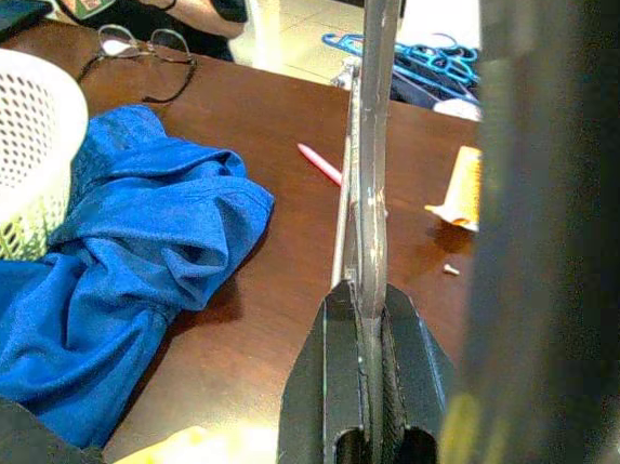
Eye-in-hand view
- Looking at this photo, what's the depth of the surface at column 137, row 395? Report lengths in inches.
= 11.1
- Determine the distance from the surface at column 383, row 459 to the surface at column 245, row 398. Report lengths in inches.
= 9.0
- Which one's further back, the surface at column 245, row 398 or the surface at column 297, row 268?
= surface at column 297, row 268
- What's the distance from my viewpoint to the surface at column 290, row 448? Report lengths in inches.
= 2.4
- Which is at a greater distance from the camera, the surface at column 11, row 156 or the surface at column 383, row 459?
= surface at column 11, row 156
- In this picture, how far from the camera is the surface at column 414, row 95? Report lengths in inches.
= 26.7
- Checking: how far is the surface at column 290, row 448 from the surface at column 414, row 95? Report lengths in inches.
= 27.0
